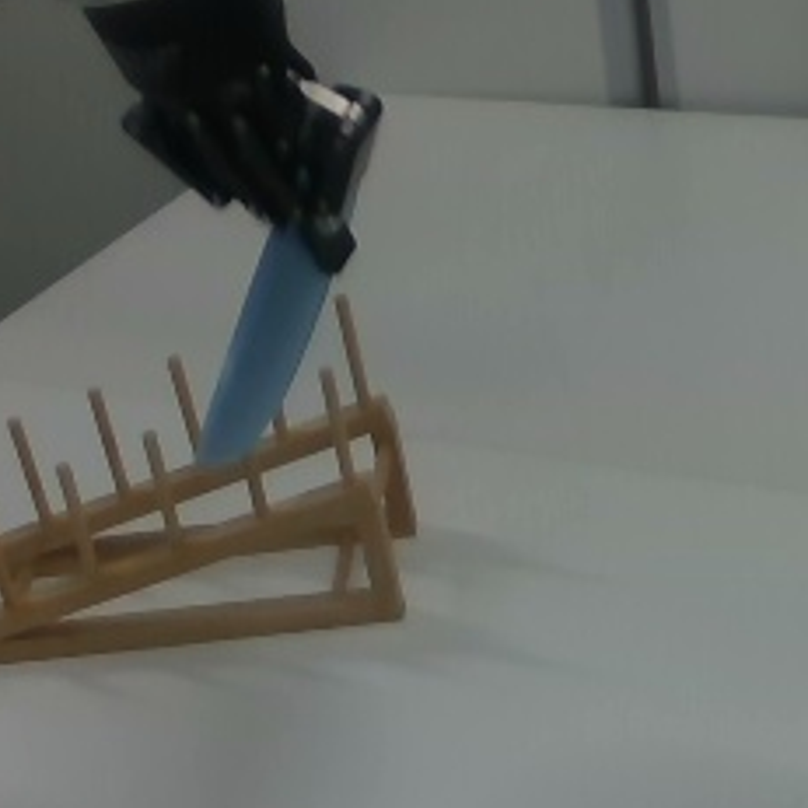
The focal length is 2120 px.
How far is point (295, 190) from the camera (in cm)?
94.4
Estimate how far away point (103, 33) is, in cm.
86.5
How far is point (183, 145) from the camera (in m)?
0.96
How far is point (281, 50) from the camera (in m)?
0.89
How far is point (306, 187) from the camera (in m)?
0.95
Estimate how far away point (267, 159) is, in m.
0.92
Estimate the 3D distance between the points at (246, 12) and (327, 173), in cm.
8.3
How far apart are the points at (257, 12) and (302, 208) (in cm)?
10.6
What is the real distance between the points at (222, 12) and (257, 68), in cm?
3.0
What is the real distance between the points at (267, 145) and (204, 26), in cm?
7.3
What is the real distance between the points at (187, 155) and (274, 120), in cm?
6.7
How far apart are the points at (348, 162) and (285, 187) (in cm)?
4.7
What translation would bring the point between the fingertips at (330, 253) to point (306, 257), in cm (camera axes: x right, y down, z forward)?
-1.0, 0.3, -0.9
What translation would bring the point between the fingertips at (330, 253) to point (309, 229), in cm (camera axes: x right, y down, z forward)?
-0.6, -0.7, -3.0
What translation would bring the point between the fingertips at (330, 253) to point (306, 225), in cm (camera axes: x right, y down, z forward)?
-0.7, -0.8, -3.1
